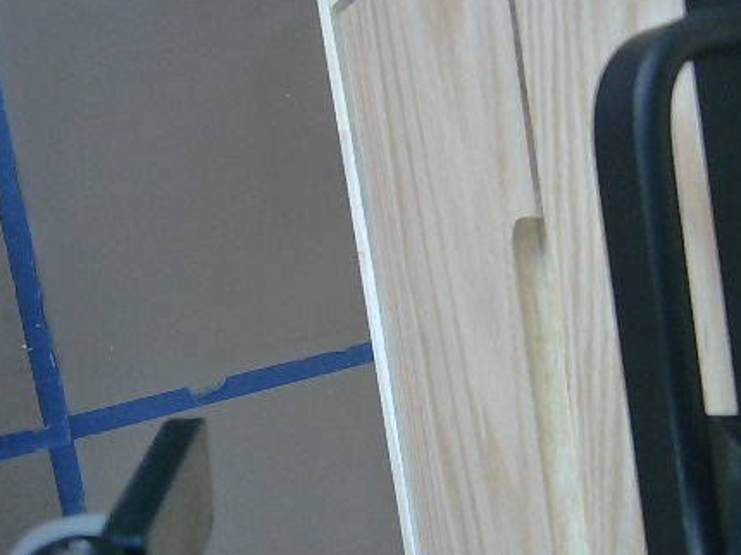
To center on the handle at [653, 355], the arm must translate right.
